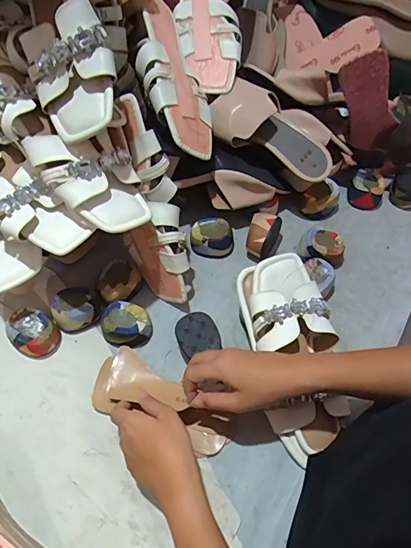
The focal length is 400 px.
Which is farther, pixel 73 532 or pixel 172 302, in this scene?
pixel 172 302

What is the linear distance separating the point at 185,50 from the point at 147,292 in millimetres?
335

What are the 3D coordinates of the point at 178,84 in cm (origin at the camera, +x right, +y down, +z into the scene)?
(-3.3, -23.3, 49.0)

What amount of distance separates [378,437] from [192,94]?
43.0cm

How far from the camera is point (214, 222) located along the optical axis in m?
0.573

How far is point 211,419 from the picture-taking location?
0.469m

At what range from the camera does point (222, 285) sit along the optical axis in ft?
1.837

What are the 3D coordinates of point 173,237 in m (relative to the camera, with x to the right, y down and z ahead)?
(-0.038, -0.044, 0.485)

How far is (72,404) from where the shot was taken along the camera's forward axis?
475 mm

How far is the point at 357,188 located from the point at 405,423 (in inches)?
17.43

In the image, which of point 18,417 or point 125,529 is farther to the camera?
point 18,417

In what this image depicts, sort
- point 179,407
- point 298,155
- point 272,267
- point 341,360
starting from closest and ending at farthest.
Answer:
point 341,360 → point 179,407 → point 272,267 → point 298,155

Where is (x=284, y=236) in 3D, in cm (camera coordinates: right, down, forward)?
(12.1, -5.7, 61.1)

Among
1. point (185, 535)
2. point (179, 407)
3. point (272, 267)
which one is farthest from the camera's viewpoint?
point (272, 267)

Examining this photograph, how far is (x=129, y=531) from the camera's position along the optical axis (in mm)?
417

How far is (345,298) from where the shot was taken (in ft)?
1.818

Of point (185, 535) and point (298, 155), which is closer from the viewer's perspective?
point (185, 535)

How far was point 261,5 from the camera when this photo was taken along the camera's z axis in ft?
2.008

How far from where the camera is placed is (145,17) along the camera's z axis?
1.587 feet

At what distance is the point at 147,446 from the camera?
1.240 feet

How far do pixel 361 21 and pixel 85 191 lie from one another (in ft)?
1.654

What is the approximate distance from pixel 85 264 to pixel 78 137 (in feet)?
0.688

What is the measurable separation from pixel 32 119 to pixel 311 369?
15.29 inches
